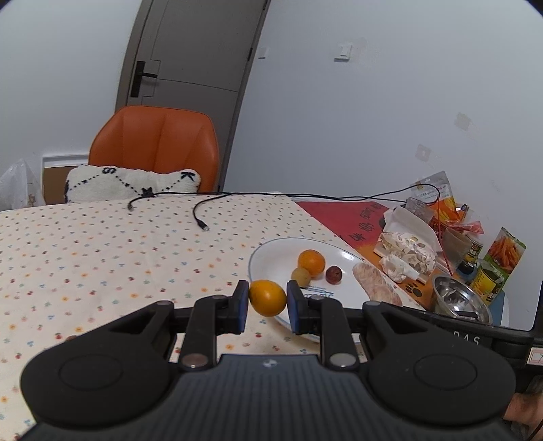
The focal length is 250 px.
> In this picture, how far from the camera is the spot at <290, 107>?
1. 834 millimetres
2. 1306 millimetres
2
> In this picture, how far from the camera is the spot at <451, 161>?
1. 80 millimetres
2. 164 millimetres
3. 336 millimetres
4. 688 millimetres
4
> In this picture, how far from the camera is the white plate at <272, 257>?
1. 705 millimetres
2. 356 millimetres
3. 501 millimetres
2
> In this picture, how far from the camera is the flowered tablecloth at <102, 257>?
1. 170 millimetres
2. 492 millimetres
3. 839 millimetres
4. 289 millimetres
4
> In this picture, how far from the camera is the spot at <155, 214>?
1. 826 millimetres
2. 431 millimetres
2
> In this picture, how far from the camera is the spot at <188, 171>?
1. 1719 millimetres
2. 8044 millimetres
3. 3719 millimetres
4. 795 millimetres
4
